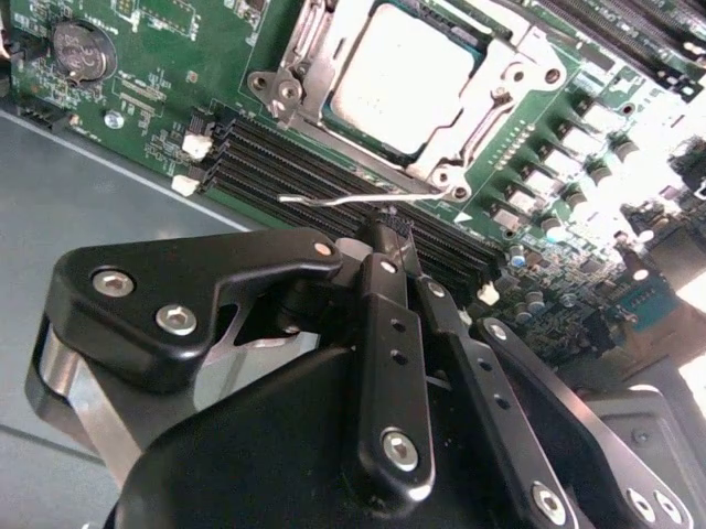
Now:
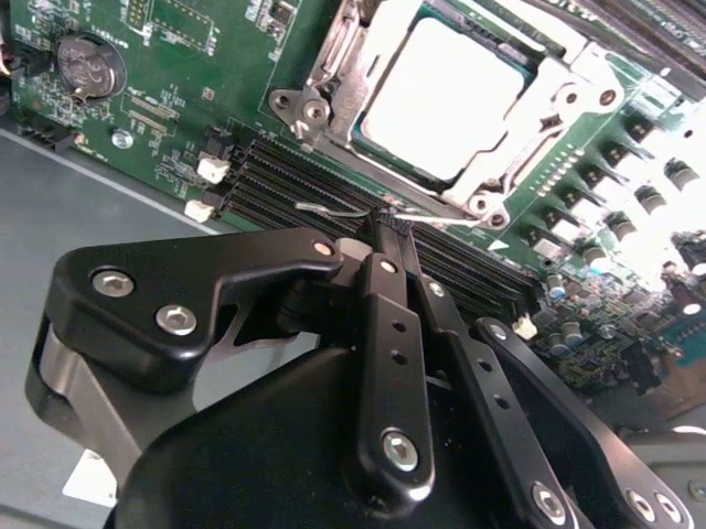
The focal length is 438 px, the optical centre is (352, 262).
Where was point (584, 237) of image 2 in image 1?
[540, 208]
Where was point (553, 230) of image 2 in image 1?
[510, 202]
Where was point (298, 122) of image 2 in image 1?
[274, 102]
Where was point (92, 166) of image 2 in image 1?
[86, 146]
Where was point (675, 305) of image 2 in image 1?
[628, 273]
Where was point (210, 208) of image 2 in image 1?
[195, 183]
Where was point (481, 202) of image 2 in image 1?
[443, 175]
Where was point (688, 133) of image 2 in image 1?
[627, 109]
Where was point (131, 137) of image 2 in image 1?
[122, 118]
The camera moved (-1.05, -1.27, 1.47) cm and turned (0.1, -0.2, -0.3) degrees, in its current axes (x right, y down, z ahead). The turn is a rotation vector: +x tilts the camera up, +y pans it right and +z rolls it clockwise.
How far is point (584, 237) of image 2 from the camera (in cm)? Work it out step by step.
Same point in image 1: (540, 208)
Lens distortion: small
Without the rotation = (540, 208) rotated by (-0.1, 0.2, 0.3) degrees = (542, 210)
Shift in x = 542 - 584 = -42 px
Pixels from centre = 542 - 352 = 190 px
Depth = (focal length · move right - pixels from centre · move ahead) / shift = (438 · (-1.05) - 190 · 1.47) / (-42) = (-459.9 - 279.3) / (-42) = -739.2 / (-42) = 17.6 cm
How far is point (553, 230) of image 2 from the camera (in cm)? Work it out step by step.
Same point in image 1: (510, 202)
Lens distortion: small
Without the rotation = (510, 202) rotated by (-0.1, 0.2, 0.3) degrees = (512, 204)
Shift in x = 512 - 553 = -41 px
Pixels from centre = 512 - 352 = 160 px
Depth = (focal length · move right - pixels from centre · move ahead) / shift = (438 · (-1.05) - 160 · 1.47) / (-41) = (-459.9 - 235.2) / (-41) = -695.1 / (-41) = 17.0 cm
